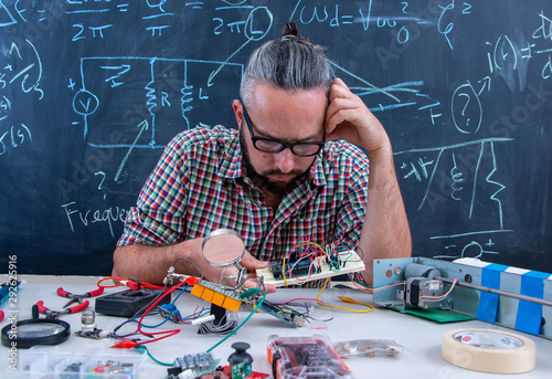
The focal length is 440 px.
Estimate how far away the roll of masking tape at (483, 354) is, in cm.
84.7
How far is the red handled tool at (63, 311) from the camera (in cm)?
116.1
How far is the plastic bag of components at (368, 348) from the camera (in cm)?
91.1
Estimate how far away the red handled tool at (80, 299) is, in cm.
134.0
